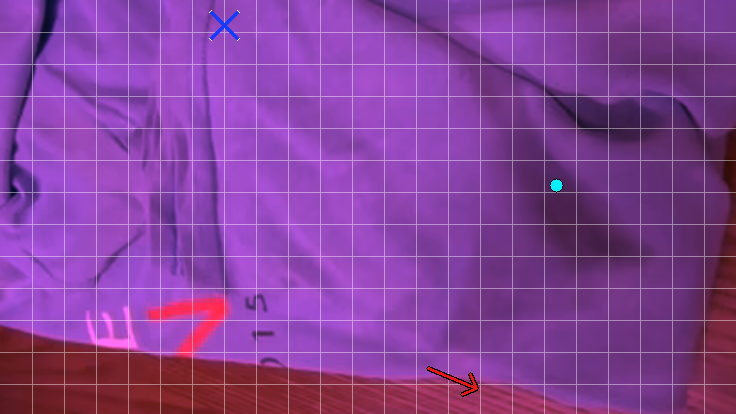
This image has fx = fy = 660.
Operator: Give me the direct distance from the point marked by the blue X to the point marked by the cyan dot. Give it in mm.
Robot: 132
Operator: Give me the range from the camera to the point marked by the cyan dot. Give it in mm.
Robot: 215
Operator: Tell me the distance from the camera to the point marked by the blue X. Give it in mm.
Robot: 244
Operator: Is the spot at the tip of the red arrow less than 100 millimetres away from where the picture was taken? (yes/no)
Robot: No
